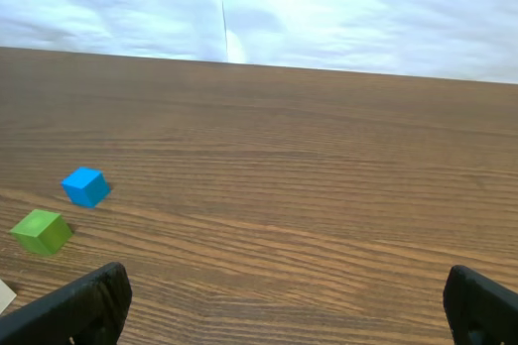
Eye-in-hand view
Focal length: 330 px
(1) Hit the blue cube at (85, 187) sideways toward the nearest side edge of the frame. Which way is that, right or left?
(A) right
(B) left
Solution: (B)
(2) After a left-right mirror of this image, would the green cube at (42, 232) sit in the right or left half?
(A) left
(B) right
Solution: (B)
